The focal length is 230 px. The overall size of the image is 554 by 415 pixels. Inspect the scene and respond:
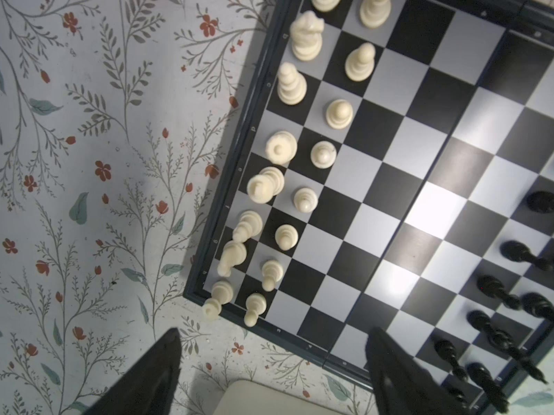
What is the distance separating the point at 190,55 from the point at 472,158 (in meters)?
0.200

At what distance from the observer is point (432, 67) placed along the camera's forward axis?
0.136 meters

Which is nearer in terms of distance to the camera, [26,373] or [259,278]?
[259,278]

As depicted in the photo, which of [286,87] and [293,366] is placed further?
[293,366]

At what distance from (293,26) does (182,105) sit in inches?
4.06

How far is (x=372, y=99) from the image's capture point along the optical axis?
14.3cm

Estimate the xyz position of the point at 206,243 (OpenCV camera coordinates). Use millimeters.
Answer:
(-55, 26, 180)

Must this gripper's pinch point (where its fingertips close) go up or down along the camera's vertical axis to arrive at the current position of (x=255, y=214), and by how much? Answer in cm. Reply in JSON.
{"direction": "up", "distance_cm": 4.7}

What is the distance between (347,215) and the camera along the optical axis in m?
0.160

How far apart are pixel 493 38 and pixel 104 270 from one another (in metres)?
0.334

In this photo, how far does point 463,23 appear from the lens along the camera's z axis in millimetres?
130

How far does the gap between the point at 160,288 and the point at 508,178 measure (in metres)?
0.276

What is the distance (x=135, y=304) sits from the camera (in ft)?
0.745

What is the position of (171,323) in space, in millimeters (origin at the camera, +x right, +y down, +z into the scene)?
(-103, 106, 226)

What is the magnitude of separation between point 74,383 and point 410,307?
1.182 ft

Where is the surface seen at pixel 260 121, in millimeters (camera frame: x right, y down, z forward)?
(-11, -54, 156)

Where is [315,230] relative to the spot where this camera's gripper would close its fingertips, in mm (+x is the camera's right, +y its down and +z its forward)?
(29, -36, 71)

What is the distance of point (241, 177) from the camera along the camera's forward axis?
16.6 cm

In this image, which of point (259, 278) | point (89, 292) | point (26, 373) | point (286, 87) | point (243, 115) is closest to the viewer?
point (286, 87)

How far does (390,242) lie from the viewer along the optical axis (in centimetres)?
15.9

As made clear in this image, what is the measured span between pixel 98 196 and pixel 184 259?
0.094 m

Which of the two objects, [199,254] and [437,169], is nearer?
[437,169]

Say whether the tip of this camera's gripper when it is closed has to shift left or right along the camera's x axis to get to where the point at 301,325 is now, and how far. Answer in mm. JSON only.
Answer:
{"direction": "right", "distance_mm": 21}

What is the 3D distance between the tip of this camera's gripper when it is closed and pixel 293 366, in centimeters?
15.1

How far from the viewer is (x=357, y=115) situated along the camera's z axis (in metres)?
0.146

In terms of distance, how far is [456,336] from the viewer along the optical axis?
167mm

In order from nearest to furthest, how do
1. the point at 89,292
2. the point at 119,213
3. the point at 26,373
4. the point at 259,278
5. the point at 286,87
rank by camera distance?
the point at 286,87
the point at 259,278
the point at 119,213
the point at 89,292
the point at 26,373
